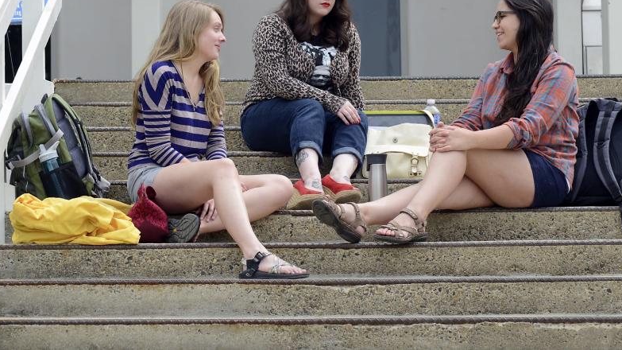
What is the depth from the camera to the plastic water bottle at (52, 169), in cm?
937.5
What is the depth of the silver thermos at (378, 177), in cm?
974.2
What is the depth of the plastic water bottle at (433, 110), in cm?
1157.8
